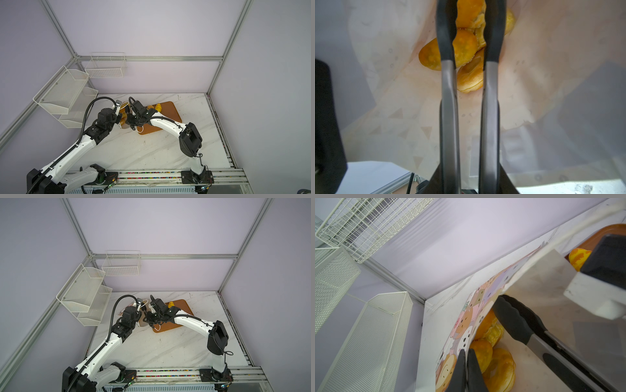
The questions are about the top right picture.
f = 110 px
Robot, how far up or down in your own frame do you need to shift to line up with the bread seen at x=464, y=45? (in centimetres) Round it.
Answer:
7 centimeters up
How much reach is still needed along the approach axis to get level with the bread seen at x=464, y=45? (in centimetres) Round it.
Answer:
12 centimeters
